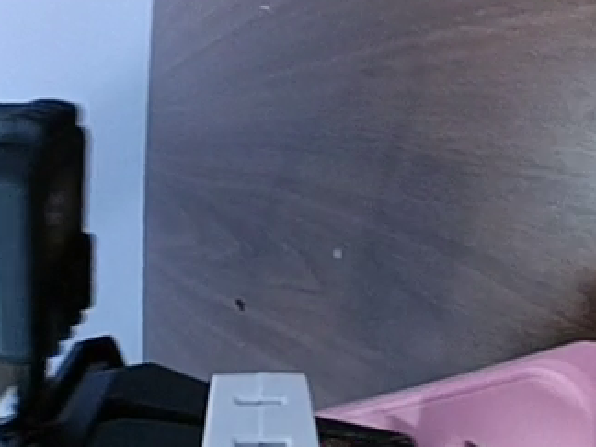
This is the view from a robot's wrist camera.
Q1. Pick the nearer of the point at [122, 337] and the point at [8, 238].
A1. The point at [8, 238].

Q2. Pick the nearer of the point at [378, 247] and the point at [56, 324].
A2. The point at [56, 324].

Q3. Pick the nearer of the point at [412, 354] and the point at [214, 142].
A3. The point at [412, 354].

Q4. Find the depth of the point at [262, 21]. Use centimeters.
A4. 33.7 cm.

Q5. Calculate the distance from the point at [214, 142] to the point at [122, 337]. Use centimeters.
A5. 29.3 cm.

